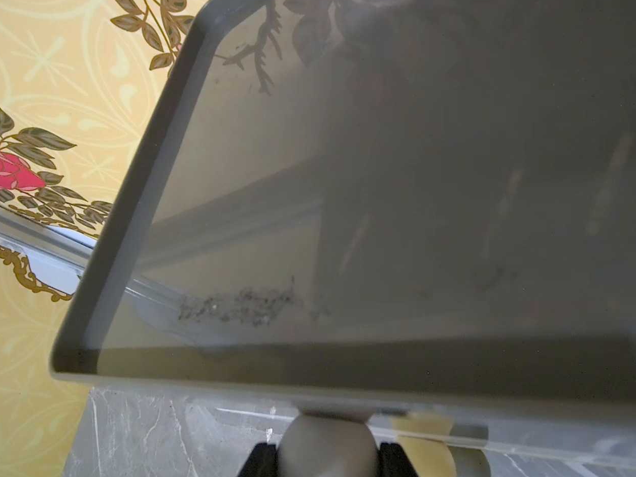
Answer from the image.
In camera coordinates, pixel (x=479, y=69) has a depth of 0.08 m.
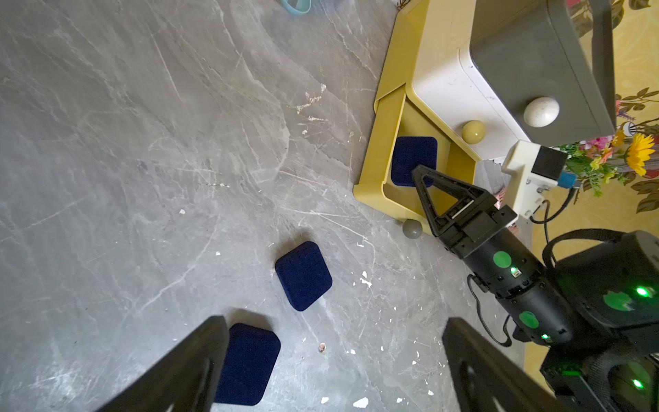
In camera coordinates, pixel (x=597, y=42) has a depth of 0.30 m.
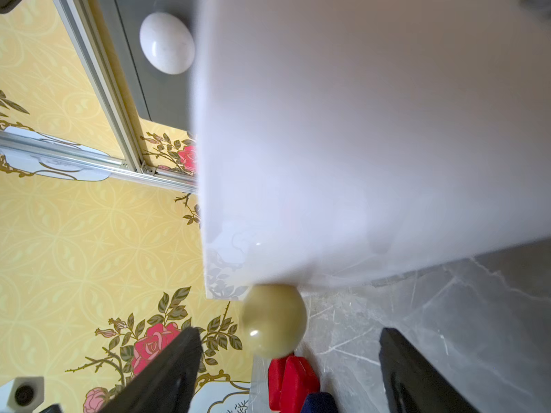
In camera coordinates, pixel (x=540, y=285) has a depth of 0.09 m.
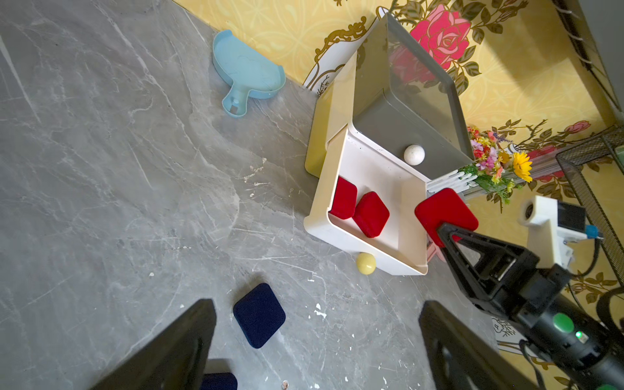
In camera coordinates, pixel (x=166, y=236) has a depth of 0.28 m.
